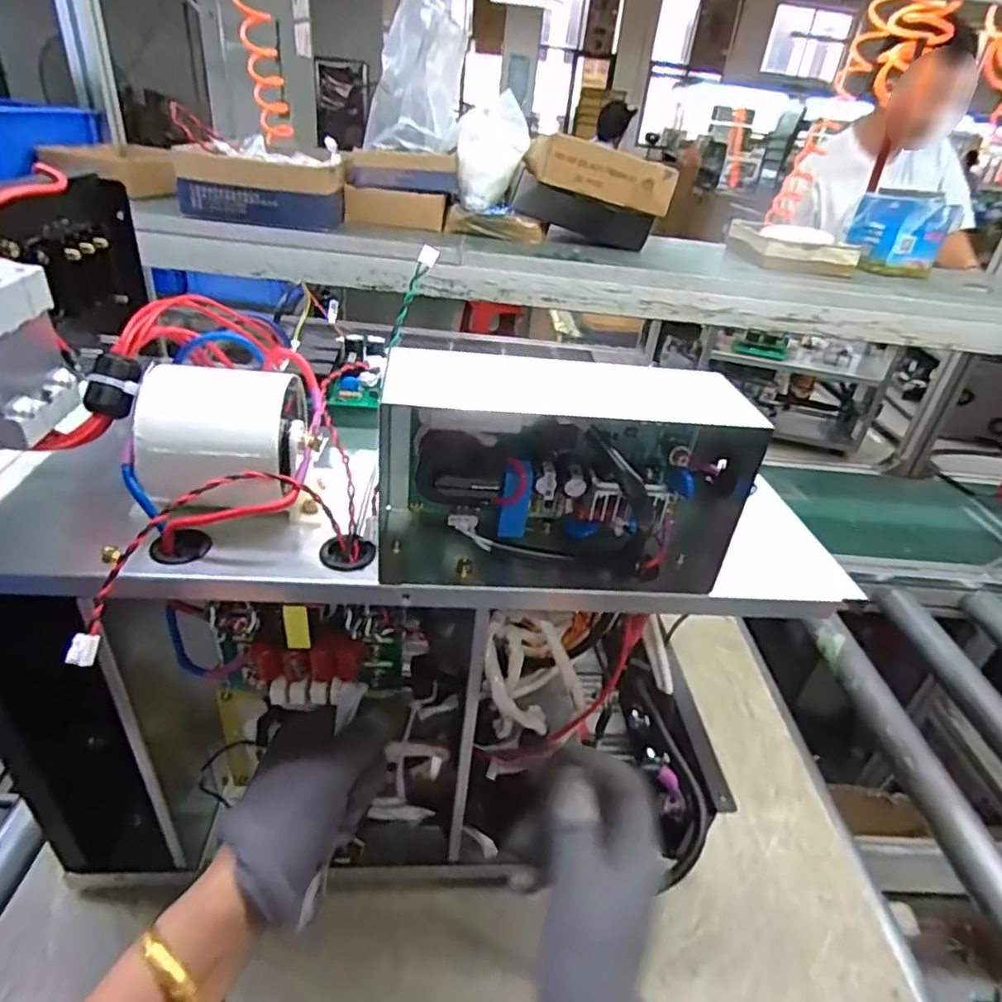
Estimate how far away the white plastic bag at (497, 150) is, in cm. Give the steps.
Opposite edges: (492, 98), (492, 207)
True size ≈ 14.7 cm
Size in the image = 207 - 98 = 109 px
Focal length ≈ 610 px
Depth = focal length * true size / size in the image = 610 * 14.7 / 109 = 82.3 cm
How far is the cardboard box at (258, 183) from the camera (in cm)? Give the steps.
Opposite edges: (175, 182), (344, 195)
True size ≈ 20.3 cm
Size in the image = sqrt((344 - 175)^2 + (195 - 182)^2) = 169 px
Depth = focal length * true size / size in the image = 610 * 20.3 / 169 = 73.3 cm
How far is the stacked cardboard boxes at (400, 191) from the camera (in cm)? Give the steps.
Opposite edges: (344, 190), (456, 190)
True size ≈ 14.7 cm
Size in the image = 456 - 344 = 112 px
Depth = focal length * true size / size in the image = 610 * 14.7 / 112 = 80.1 cm
